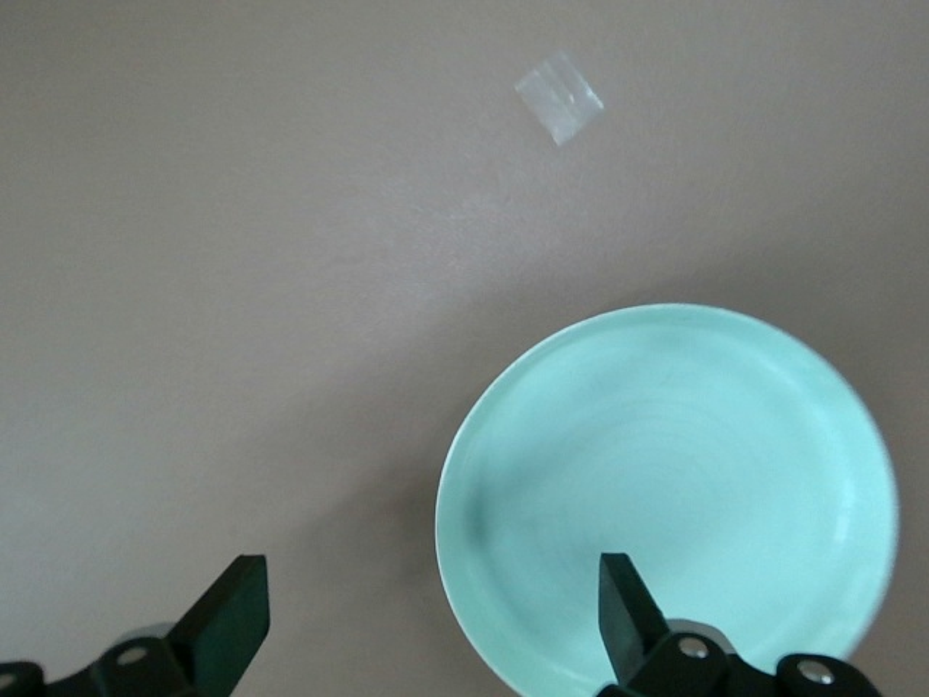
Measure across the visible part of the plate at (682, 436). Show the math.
True span ~ 18.9 cm
Edge pixels: (436, 526), (889, 463)
Span in pixels = sqrt((889 - 436)**2 + (526 - 463)**2) = 457 px
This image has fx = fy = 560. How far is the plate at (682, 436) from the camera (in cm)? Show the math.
Distance from the camera = focal length * true span / span in pixels = 560 * 18.9 / 457 = 23.2 cm
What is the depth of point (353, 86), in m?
0.228
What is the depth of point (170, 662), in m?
0.102
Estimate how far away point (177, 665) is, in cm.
10.2
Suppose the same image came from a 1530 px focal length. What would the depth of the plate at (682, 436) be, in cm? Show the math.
Distance from the camera = focal length * true span / span in pixels = 1530 * 18.9 / 457 = 63.3 cm
